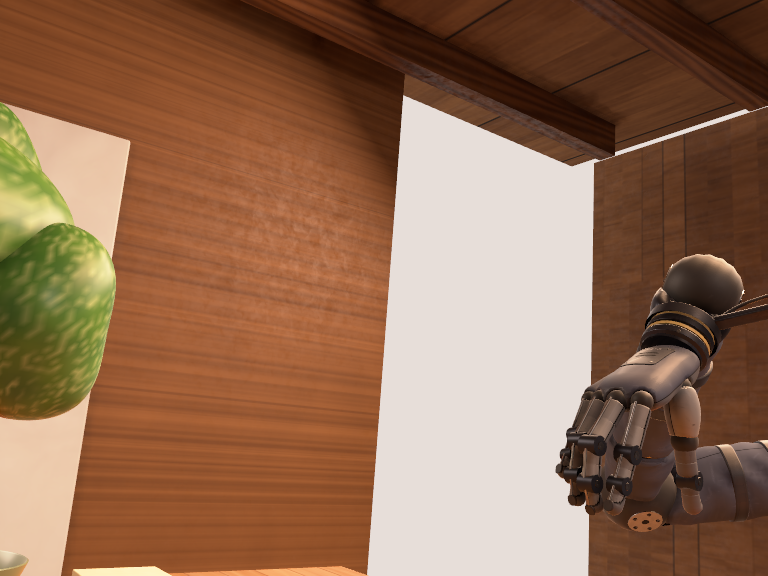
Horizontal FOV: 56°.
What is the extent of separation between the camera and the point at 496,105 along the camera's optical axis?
11.310 ft

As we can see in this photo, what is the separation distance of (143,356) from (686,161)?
10.485ft

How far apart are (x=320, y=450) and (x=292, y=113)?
1460 millimetres

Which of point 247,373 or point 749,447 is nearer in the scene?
point 749,447

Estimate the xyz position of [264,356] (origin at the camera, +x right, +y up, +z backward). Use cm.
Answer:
(-48.6, -27.8, -290.6)

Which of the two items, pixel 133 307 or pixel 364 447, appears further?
pixel 364 447

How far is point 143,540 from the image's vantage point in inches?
99.92

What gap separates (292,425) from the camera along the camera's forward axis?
2.941m

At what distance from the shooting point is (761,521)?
11.292ft

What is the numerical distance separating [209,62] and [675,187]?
273.5cm

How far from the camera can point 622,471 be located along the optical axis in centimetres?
55.0

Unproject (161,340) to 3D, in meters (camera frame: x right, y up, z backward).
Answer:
(-0.830, -0.196, -2.667)

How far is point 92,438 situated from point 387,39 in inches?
77.54

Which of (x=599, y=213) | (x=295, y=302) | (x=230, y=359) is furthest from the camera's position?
(x=599, y=213)

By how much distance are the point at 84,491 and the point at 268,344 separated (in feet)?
2.841

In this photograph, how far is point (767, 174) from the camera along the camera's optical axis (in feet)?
12.254

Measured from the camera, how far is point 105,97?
8.727ft

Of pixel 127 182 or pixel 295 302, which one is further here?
pixel 295 302

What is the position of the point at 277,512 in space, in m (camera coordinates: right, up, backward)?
(-0.425, -0.896, -2.853)

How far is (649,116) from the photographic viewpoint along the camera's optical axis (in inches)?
150.43

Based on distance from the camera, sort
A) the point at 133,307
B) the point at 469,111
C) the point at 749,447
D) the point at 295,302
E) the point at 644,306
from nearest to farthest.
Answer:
the point at 749,447
the point at 133,307
the point at 295,302
the point at 469,111
the point at 644,306

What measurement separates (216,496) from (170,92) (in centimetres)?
157.7

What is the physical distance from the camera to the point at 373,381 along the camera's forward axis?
3.206 meters
